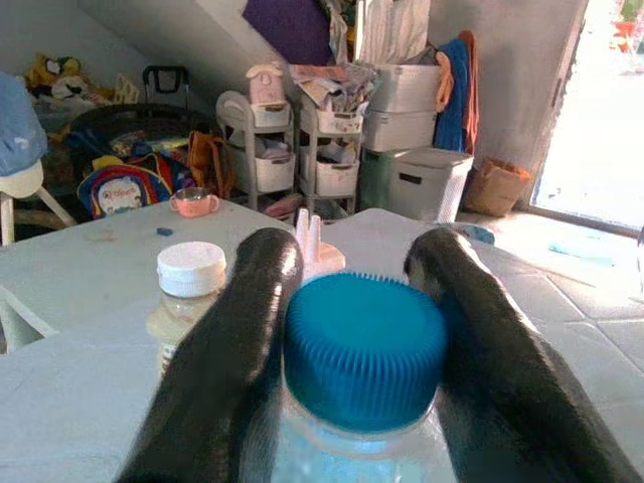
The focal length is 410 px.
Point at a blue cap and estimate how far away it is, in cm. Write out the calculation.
Pixel: (364, 348)
Endpoints: (284, 340), (441, 367)
Span in pixels = √((441 − 284)² + (367 − 340)²) = 159 px
True span ≈ 2.8 cm
Distance from the camera = focal length × true span / span in pixels = 410 × 2.8 / 159 = 7.2 cm
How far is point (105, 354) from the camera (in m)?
0.372
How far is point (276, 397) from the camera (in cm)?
6.9
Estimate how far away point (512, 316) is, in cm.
7.0
